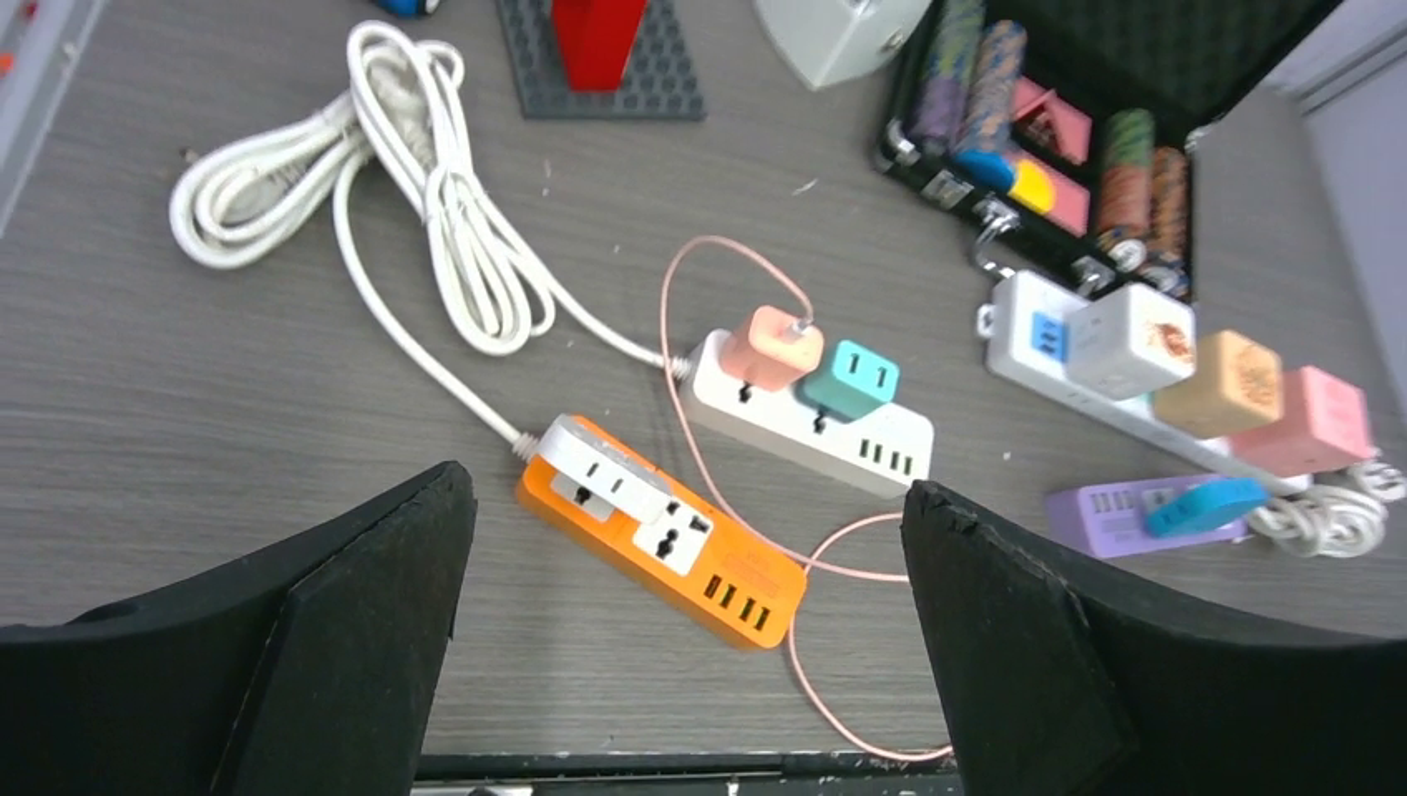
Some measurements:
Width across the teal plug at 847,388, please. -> Around 44 millimetres across.
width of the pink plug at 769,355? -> 47 millimetres or so.
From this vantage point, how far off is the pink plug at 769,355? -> About 379 millimetres from the camera.
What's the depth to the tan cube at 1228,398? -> 483 millimetres, roughly.
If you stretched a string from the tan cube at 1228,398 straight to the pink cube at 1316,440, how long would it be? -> Estimated: 86 millimetres.
